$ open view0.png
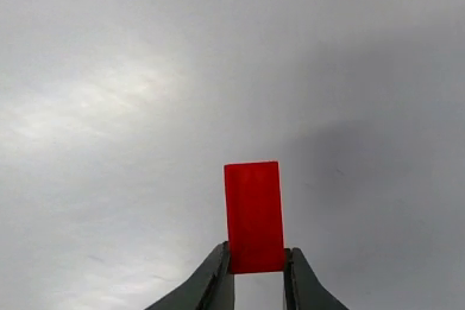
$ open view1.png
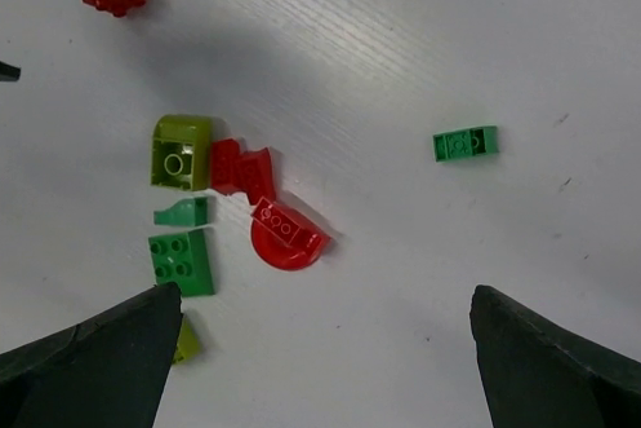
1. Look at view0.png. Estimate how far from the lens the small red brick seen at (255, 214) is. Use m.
0.134 metres
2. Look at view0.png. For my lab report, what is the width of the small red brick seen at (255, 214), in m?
0.015 metres
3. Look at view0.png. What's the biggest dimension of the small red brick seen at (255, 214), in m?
0.031 metres
